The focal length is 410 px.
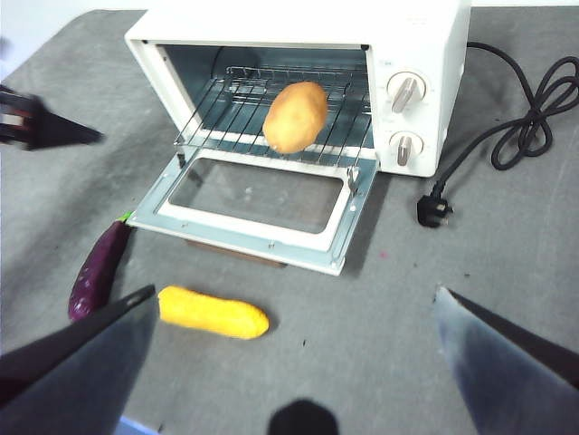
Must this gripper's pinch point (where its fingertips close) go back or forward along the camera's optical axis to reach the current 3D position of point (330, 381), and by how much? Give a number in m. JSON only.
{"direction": "forward", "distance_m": 0.261}

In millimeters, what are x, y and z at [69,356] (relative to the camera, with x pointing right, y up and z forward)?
(-47, -29, 85)

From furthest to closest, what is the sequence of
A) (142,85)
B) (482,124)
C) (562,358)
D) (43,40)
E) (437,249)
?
1. (43,40)
2. (142,85)
3. (482,124)
4. (437,249)
5. (562,358)

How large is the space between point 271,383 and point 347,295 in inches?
4.69

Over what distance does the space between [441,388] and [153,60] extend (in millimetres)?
472

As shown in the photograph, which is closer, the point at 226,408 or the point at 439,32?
the point at 439,32

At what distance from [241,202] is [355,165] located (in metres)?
0.166

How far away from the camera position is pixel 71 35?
3.112 feet

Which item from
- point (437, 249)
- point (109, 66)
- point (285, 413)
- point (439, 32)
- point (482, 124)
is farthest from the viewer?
point (109, 66)

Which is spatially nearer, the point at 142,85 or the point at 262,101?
the point at 262,101

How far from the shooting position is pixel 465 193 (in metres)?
0.487

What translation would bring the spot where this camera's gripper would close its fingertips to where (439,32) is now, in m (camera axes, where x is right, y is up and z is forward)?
(0.120, 0.181, 0.211)

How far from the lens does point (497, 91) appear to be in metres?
0.572

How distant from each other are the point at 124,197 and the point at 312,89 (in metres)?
0.335

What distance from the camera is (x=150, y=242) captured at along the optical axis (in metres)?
0.547

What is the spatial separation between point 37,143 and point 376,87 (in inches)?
14.42

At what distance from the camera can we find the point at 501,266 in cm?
42.6

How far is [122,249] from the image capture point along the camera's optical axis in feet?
1.767

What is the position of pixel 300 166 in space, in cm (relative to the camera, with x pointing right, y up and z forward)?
(0.5, 6.4, 51.8)

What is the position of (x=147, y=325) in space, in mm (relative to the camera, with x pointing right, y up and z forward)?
(-44, -32, 119)

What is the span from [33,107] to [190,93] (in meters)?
0.188

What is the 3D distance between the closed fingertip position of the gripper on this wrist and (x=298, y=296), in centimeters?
32.8

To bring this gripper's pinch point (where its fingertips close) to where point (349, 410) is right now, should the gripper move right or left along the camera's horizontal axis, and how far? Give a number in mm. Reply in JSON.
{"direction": "right", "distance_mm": 49}

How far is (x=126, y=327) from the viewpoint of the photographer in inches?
4.23

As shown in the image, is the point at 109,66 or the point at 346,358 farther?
the point at 109,66

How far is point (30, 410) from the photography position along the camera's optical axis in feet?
0.246

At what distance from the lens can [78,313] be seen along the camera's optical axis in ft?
1.523
